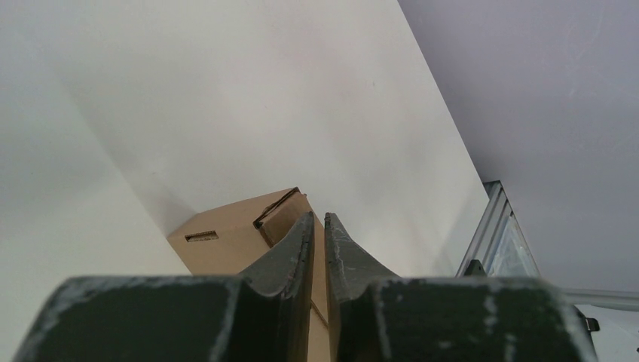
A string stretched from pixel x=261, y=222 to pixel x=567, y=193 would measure 66 cm.
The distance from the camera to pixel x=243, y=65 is 30 cm.
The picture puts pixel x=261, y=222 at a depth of 14 cm.
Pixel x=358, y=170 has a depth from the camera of 38 cm.
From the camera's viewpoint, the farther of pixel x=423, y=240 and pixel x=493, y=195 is pixel x=493, y=195.
